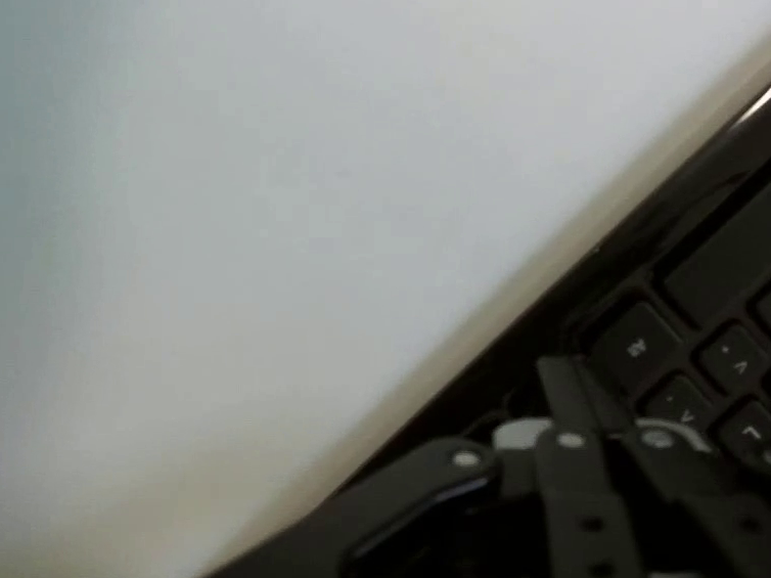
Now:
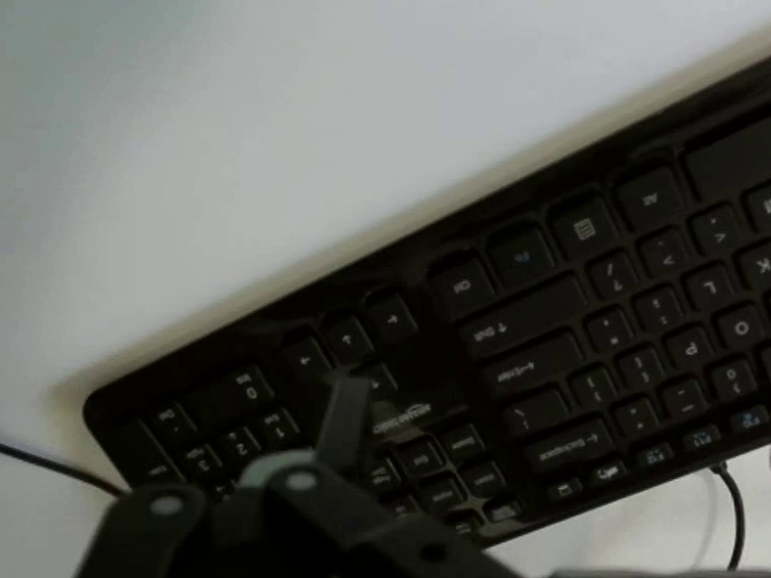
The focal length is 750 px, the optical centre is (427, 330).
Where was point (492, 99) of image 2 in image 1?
[391, 286]
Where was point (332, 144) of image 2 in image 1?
[199, 406]
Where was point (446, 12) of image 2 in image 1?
[296, 199]
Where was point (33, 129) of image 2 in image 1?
out of view
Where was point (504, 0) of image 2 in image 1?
[366, 162]
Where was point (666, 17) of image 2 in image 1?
[575, 124]
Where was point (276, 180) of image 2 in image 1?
[137, 475]
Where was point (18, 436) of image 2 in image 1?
out of view
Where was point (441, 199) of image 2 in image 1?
[366, 430]
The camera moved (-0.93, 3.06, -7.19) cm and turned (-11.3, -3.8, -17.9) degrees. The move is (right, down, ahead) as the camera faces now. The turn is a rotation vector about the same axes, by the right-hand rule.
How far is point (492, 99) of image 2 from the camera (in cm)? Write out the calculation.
In image 1: (391, 286)
Lens distortion: small
Without the rotation = (391, 286) rotated by (11.3, 3.8, 17.9) degrees = (479, 135)
Disparity in y = 135 - 99 = 36 px
Pixels from centre = 135 - 330 = -195 px
Depth = (focal length * move down - pixels from centre * move ahead) / disparity = (750 * 3.06 - (-195) * (-7.19)) / 36 = (2295 - 1402.05) / 36 = 892.95 / 36 = 24.8 cm
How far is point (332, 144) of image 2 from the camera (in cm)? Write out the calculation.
In image 1: (199, 406)
Lens distortion: small
Without the rotation = (199, 406) rotated by (11.3, 3.8, 17.9) degrees = (261, 194)
Disparity in x = 261 - 332 = -71 px
Pixels from centre = 261 - 427 = -166 px
Depth = (focal length * move right - pixels from centre * move ahead) / disparity = (750 * (-0.93) - (-166) * (-7.19)) / (-71) = (-697.5 - 1193.54) / (-71) = -1891.04 / (-71) = 26.6 cm
